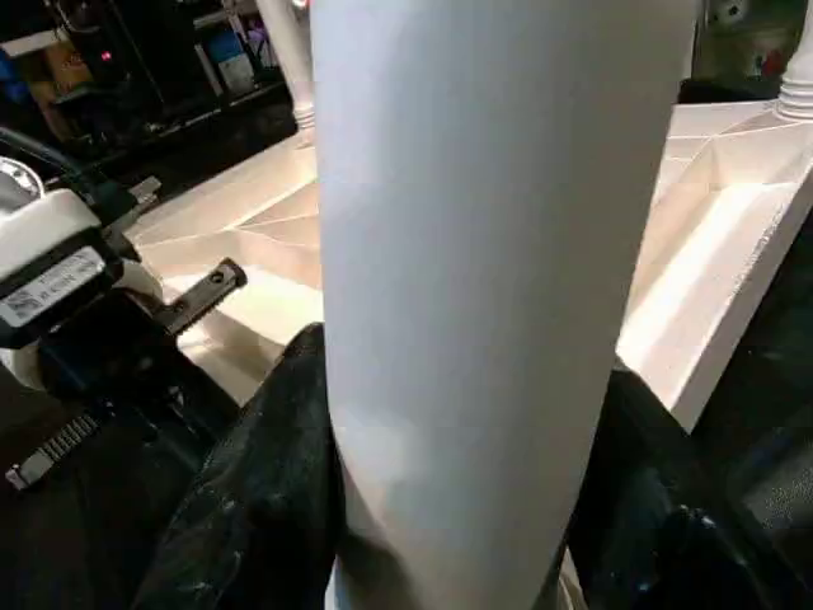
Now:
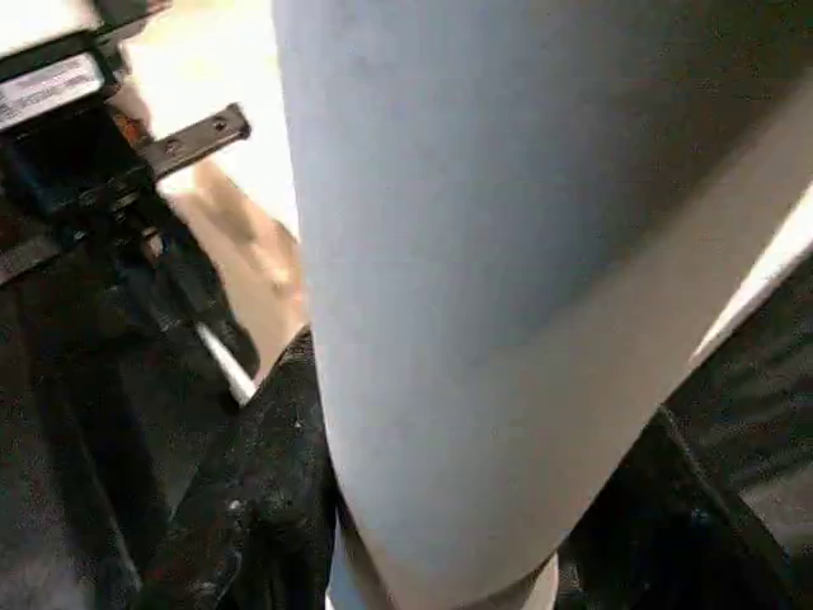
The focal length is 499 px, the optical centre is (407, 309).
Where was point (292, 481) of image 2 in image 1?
on the gripper
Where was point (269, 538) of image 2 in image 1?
on the gripper
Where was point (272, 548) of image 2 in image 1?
on the gripper
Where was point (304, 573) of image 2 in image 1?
on the gripper
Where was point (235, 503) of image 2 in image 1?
on the gripper
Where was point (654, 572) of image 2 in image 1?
on the gripper
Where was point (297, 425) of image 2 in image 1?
on the gripper
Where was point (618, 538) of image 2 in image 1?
on the gripper
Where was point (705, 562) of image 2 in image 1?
on the gripper
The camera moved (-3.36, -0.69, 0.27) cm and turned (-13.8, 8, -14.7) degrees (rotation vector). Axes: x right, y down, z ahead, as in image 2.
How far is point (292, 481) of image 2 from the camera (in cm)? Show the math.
In image 1: it moves with the camera, so can't triangulate
Depth by eye: about 6.6 cm
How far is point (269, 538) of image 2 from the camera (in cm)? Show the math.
In image 1: it moves with the camera, so can't triangulate
Depth by eye: about 6.3 cm
